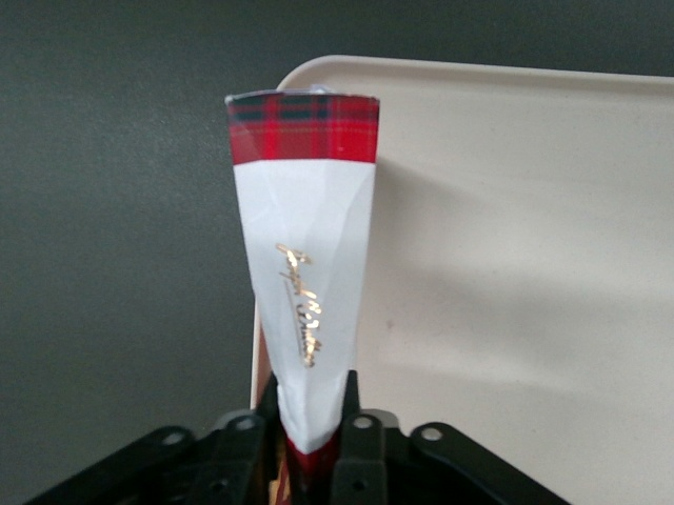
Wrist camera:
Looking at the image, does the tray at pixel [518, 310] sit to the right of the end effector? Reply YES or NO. YES.
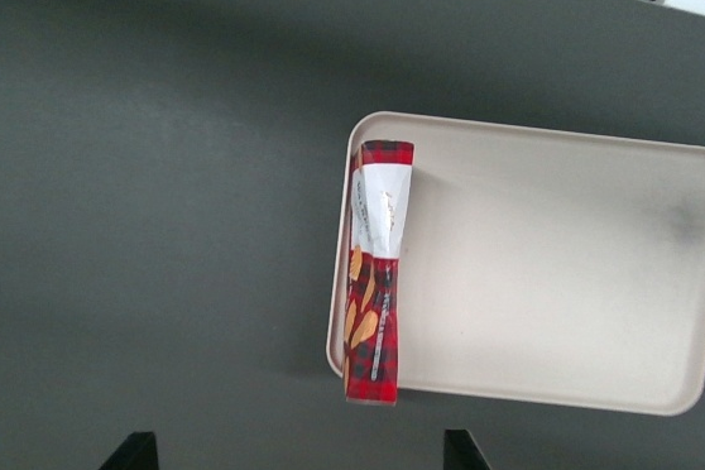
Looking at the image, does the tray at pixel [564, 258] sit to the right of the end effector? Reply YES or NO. YES.
